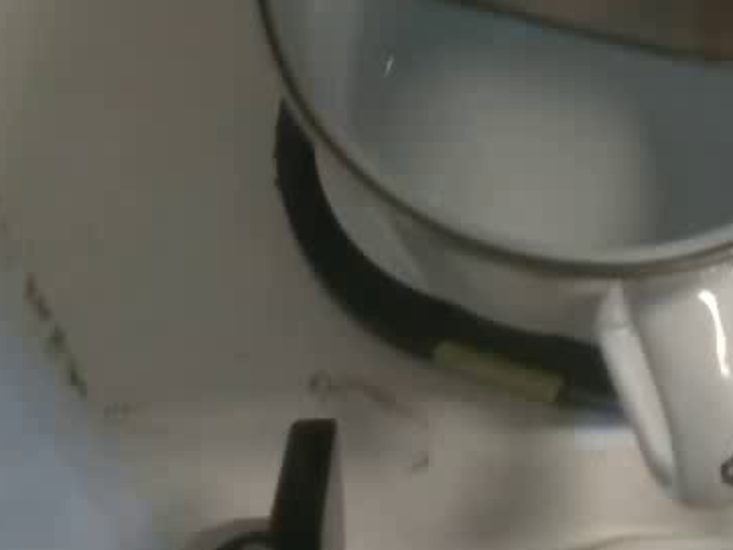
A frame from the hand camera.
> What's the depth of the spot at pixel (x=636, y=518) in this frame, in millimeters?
Close to 228 millimeters.
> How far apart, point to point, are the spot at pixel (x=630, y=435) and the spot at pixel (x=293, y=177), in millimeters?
Looks like 79 millimeters.
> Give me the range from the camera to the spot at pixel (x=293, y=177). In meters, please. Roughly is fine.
Estimated at 0.23 meters.
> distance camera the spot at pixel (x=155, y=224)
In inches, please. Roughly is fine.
It's about 10 inches away.
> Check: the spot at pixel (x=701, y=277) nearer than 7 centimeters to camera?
No
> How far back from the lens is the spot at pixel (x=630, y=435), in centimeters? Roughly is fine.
About 23 centimeters.
